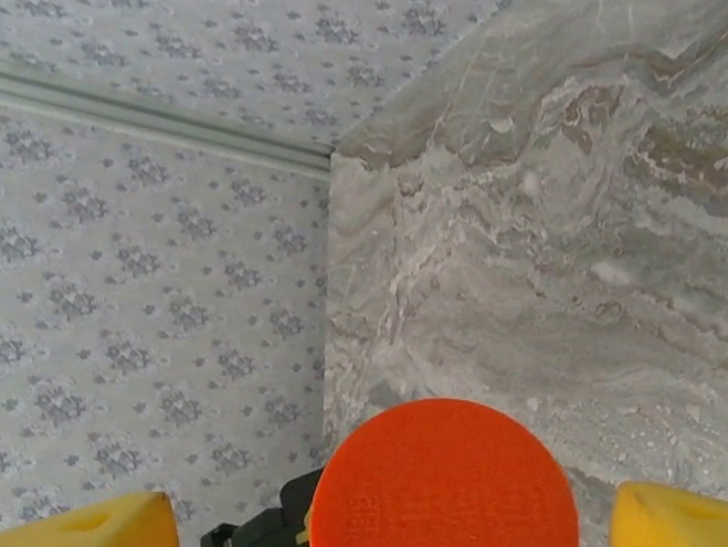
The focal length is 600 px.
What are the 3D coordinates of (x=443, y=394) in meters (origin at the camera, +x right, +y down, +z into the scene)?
(0.072, 0.110, 0.534)

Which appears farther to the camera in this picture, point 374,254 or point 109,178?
point 109,178

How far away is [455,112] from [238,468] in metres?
0.49

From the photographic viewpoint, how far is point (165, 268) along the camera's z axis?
0.74 metres

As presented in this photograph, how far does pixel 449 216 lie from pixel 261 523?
0.41 metres

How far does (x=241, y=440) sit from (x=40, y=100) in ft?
1.53

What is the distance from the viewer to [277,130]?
819 mm

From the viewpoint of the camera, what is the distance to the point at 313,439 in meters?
0.79

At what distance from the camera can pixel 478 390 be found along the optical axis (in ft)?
1.61

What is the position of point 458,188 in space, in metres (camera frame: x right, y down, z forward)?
(0.088, -0.079, 0.555)

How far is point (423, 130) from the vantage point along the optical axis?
2.044ft

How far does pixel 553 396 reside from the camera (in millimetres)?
420

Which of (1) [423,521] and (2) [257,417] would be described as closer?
(1) [423,521]

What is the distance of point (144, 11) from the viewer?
587mm

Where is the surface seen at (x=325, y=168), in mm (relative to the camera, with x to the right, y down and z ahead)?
(-54, -150, 865)

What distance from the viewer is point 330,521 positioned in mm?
109

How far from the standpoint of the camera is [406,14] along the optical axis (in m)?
0.58

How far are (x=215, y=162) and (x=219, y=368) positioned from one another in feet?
0.89

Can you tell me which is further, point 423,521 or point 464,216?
point 464,216

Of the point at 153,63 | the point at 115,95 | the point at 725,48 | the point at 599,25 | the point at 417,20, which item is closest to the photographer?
the point at 725,48

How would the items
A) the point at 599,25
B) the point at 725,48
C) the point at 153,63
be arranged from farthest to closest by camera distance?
the point at 153,63 > the point at 599,25 > the point at 725,48

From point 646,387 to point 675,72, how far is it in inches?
7.79

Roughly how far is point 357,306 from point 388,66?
0.27 m
